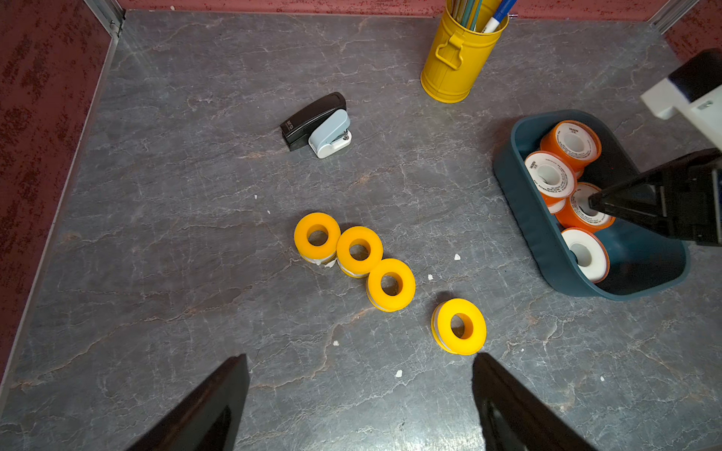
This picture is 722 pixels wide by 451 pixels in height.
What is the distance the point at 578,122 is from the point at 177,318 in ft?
1.954

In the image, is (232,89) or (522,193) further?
(232,89)

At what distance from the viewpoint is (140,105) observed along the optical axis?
0.388m

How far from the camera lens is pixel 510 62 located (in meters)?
0.496

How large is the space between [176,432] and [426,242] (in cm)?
32.2

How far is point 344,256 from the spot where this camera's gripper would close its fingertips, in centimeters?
21.4

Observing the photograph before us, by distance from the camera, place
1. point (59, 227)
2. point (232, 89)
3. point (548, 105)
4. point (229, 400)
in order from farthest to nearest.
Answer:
point (548, 105), point (232, 89), point (59, 227), point (229, 400)

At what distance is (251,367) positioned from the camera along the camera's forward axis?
0.926ft

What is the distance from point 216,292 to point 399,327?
8.86 inches

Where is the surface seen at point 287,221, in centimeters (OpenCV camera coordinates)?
(-9.5, -0.3, 34.5)

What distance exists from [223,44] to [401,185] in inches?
15.51

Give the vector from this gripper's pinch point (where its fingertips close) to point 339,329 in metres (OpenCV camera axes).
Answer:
(-0.022, 0.069, 0.208)

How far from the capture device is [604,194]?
0.291 meters

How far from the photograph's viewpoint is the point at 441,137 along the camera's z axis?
41.7 centimetres

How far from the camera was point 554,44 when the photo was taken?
526mm

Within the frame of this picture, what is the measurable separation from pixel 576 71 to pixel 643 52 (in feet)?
0.623

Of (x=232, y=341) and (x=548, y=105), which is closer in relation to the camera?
(x=232, y=341)

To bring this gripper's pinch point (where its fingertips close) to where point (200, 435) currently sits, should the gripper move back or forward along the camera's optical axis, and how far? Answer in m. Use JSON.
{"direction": "back", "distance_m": 0.026}

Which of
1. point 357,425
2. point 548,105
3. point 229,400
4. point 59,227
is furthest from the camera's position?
point 548,105

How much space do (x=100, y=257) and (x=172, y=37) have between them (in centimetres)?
37.0

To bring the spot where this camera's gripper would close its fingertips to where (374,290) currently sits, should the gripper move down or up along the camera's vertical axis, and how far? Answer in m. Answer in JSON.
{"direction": "down", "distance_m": 0.024}

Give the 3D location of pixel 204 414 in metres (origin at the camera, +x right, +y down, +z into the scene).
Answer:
(-0.043, 0.050, 0.070)

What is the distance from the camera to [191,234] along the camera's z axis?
0.327 meters

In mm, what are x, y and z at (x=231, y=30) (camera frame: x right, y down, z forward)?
(-230, -329, 460)

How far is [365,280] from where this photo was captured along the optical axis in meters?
0.326

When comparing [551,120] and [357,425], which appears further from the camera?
[551,120]

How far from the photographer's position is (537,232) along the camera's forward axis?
331mm
